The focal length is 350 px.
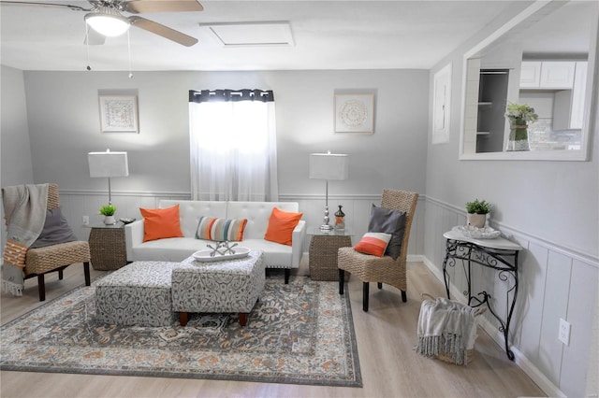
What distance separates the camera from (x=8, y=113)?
4309 mm

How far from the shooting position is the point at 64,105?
4.56 metres

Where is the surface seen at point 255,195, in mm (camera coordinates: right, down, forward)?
(-569, -42, 4449)

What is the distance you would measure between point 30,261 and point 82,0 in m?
2.29

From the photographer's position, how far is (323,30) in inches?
115

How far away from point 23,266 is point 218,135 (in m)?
2.40

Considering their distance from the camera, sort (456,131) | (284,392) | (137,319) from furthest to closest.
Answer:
(456,131) > (137,319) > (284,392)

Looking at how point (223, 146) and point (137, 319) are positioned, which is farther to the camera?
point (223, 146)

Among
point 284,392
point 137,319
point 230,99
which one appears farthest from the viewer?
point 230,99

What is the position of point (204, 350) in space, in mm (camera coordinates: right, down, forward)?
(-664, 1063, 2428)

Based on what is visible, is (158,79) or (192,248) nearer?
(192,248)

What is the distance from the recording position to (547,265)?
6.72ft

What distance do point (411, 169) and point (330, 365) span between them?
284 cm

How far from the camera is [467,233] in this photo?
253 cm

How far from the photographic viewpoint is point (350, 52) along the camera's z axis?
356 centimetres

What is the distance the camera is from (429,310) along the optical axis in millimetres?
2369

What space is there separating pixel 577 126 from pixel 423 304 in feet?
10.4

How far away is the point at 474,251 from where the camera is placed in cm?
290

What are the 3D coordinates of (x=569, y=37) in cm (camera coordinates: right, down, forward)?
(240, -144, 309)

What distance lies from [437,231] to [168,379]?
10.1 ft

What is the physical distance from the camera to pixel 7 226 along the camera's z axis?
3.35 metres

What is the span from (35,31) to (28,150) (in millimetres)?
2225

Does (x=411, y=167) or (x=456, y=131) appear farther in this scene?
(x=411, y=167)
